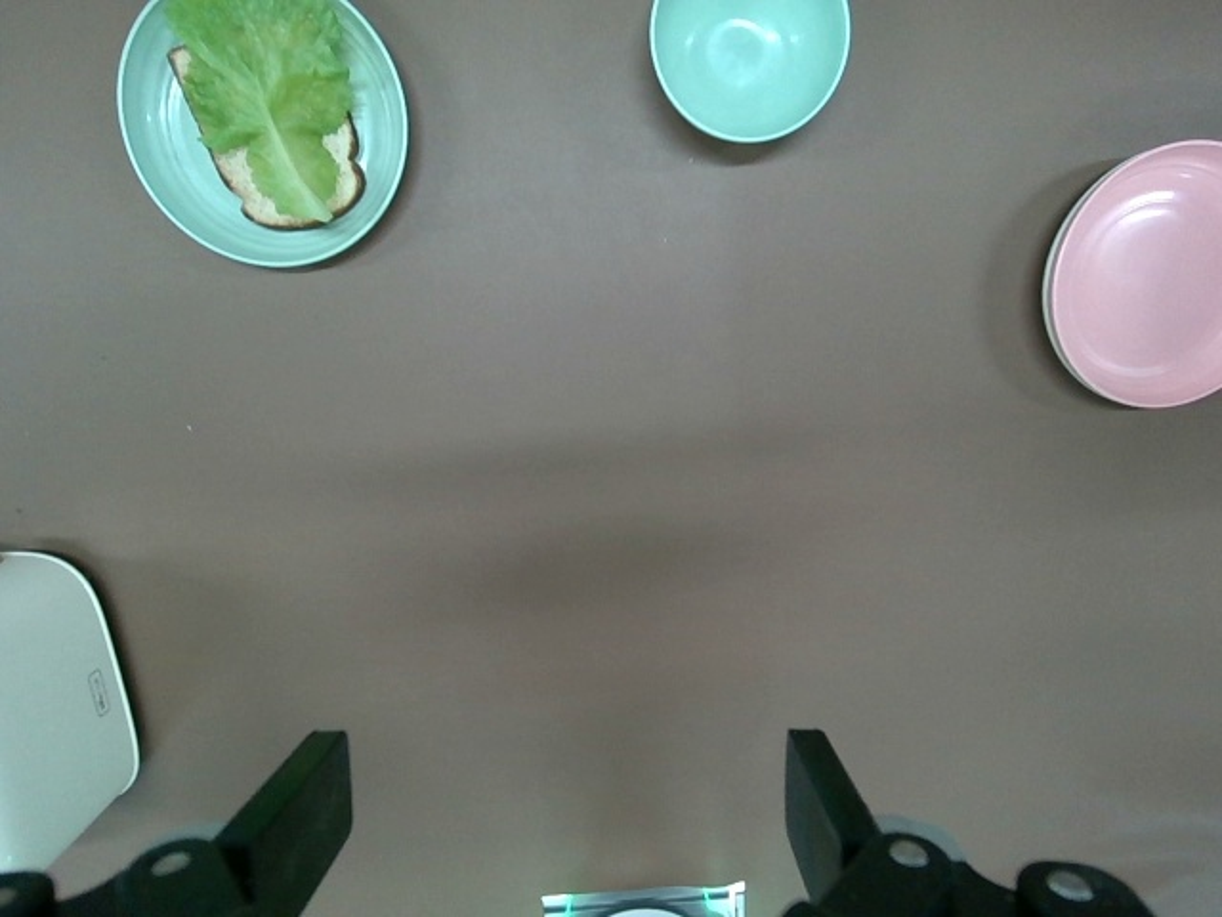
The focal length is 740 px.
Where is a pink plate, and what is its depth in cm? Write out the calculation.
Position in the image: (1148, 276)
Edges: (1131, 157), (1131, 405)
Size in pixels = 405 - 157 = 248 px
Physical size ≈ 18.8 cm
Distance from the camera = focal length · physical size / size in pixels = 740 · 18.8 / 248 = 56.1 cm
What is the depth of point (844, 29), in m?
0.487
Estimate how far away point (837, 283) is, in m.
0.579
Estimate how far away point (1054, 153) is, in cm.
56.1
